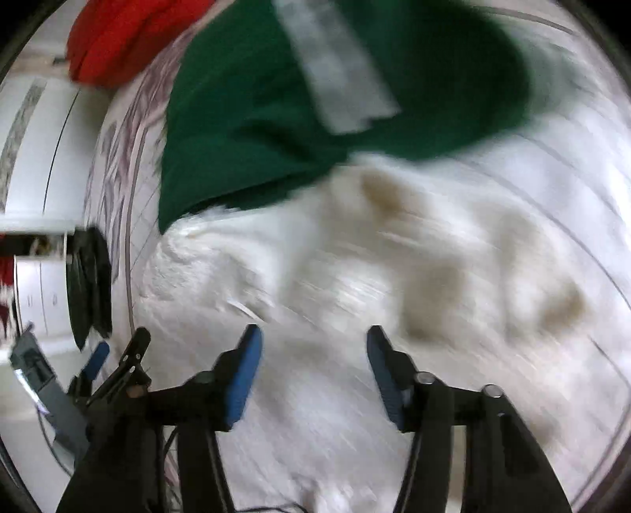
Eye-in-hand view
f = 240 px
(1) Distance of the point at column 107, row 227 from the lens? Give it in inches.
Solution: The range from the camera to the point at column 107, row 227 is 14 inches.
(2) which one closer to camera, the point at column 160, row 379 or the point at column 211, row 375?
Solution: Of the point at column 160, row 379 and the point at column 211, row 375, the lower depth value goes to the point at column 211, row 375.
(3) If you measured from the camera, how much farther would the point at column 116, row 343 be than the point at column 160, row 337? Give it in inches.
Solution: Behind the point at column 160, row 337, at a greater camera distance, sits the point at column 116, row 343, by 4 inches.
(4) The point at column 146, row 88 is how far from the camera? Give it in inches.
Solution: The estimated depth of the point at column 146, row 88 from the camera is 13 inches.
